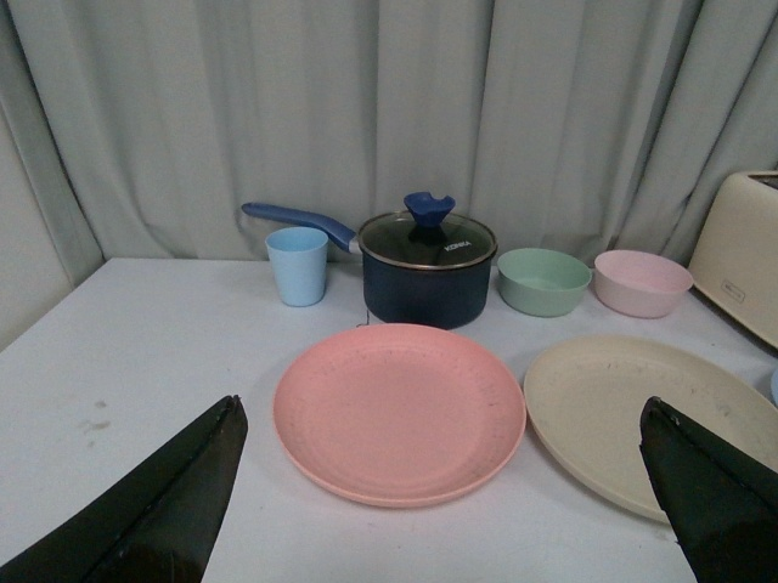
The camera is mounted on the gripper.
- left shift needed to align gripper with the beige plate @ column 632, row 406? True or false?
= false
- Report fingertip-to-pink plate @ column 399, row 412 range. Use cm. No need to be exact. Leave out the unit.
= 37
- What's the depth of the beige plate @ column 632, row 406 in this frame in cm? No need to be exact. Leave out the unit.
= 46
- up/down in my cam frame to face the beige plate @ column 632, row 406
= down
